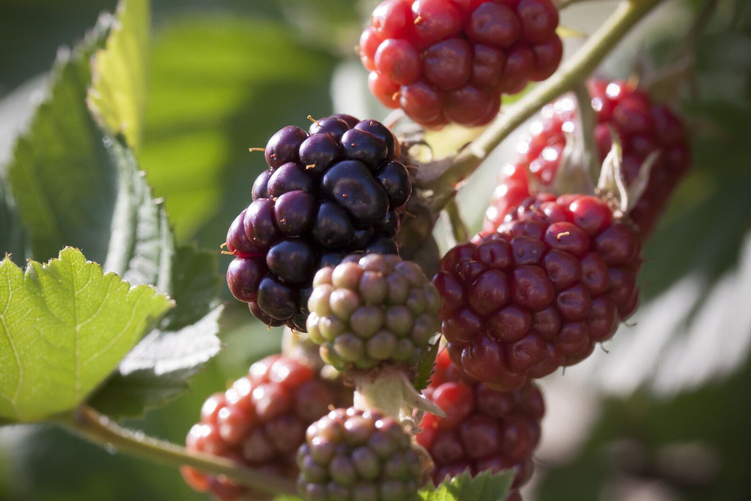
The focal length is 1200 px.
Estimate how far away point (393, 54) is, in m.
0.12
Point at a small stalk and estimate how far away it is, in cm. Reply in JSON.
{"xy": [171, 453], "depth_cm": 12.1}
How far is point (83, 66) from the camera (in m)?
0.15
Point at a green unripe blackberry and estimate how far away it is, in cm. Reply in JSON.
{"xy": [371, 312], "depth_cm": 10.0}
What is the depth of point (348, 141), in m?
0.11
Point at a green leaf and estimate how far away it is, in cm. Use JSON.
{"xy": [65, 163], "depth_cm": 15.0}
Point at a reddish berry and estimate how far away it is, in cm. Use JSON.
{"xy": [636, 146], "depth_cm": 14.0}
